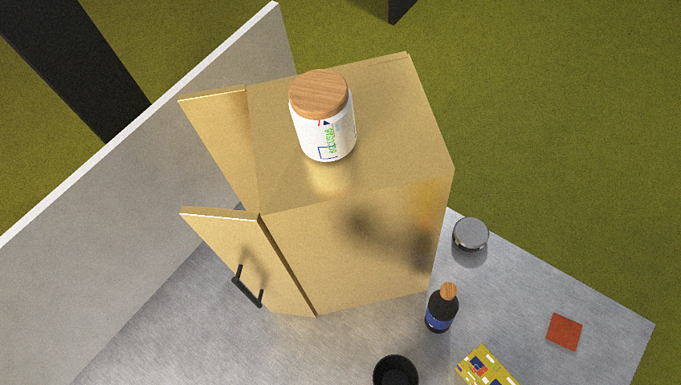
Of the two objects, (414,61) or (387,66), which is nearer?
(387,66)

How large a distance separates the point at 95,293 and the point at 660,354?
1.779 metres

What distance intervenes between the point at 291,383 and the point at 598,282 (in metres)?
1.303

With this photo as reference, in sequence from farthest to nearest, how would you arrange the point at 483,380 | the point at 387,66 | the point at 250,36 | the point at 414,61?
the point at 414,61 → the point at 250,36 → the point at 483,380 → the point at 387,66

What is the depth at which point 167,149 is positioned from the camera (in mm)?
900

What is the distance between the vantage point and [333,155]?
0.595m

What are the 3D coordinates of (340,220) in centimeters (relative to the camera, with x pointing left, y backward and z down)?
(-0.1, -63.8, 4.0)

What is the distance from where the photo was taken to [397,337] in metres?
0.990

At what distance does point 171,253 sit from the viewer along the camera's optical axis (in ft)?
3.544

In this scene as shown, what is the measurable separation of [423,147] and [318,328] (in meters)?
0.582

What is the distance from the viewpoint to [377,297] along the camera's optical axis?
1.002m

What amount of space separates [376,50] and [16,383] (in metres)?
2.104

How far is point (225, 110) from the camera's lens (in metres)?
0.735

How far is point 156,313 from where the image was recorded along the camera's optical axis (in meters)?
1.077

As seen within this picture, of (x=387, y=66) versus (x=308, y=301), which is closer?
(x=387, y=66)

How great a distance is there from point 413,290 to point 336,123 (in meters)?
0.594

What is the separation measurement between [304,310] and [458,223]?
0.425m

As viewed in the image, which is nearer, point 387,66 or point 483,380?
point 387,66

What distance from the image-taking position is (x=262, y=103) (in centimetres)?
68.2

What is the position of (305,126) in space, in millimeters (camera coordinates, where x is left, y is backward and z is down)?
(44, -546, -83)

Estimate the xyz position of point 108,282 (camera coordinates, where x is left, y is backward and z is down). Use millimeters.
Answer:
(506, -955, 197)

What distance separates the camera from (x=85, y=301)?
0.926m

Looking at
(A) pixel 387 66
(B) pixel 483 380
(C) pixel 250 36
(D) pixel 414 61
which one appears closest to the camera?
(A) pixel 387 66
